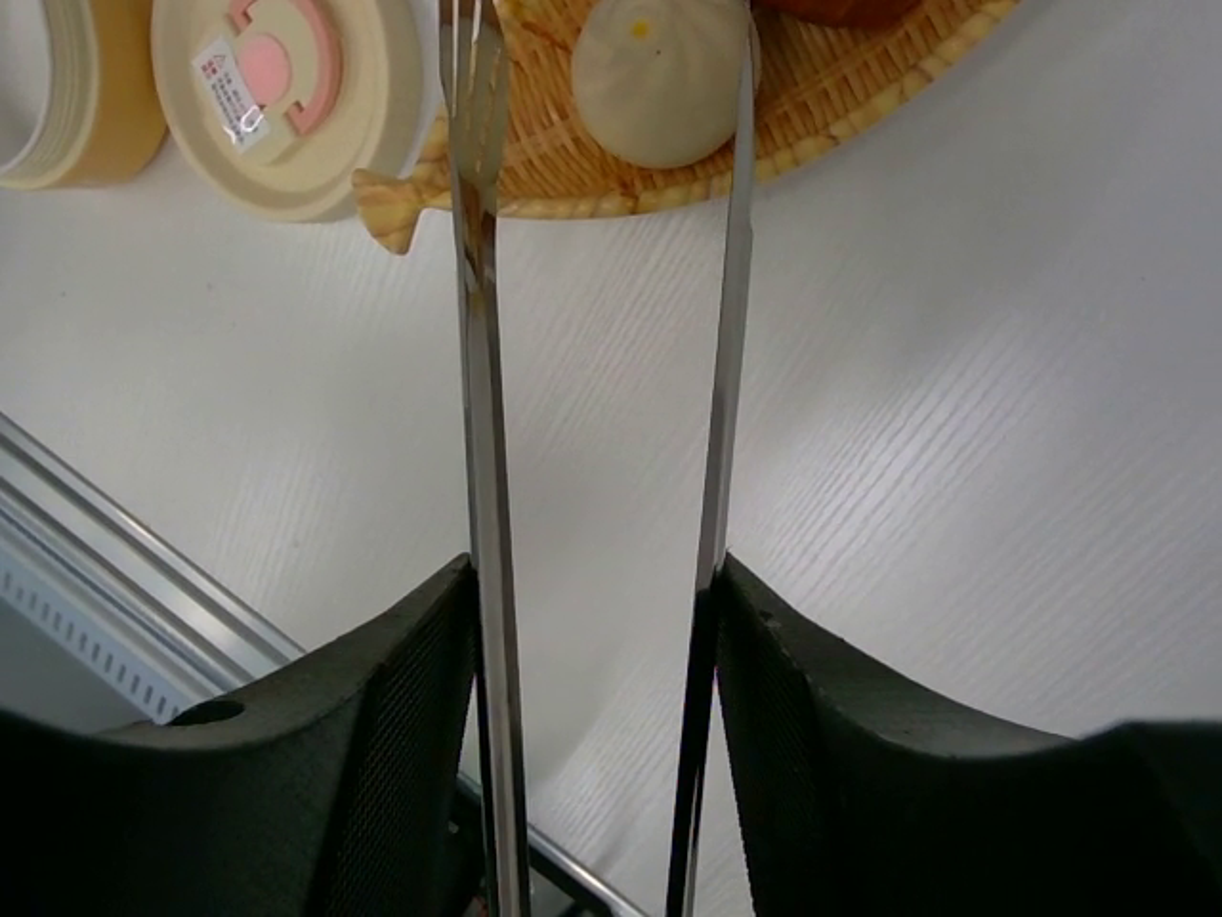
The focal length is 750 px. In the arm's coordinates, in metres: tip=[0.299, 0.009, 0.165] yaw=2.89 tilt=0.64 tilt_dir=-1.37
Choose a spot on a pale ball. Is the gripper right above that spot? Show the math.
Pale ball: at (659, 79)
Spot straight below the gripper: (720, 403)
Offset right in the image: about -0.015 m
Offset up in the image: about 0.105 m
Image right, in the arm's axes = (cos(yaw), sin(yaw)) = (cos(2.89), sin(2.89)) = (-0.969, 0.249)
Image up, in the arm's axes = (-sin(yaw), cos(yaw)) = (-0.249, -0.969)
Move = offset right * image right + offset up * image up = -0.015 * (-0.969, 0.249) + 0.105 * (-0.249, -0.969) = (-0.012, -0.105) m
New position = tip + move = (0.299, 0.009) + (-0.012, -0.105) = (0.287, -0.096) m
Length of the move = sqrt((-0.012)^2 + (-0.105)^2) = 0.106 m
Lined up (within 0.02 m)? 0.106 >= 0.02, so no
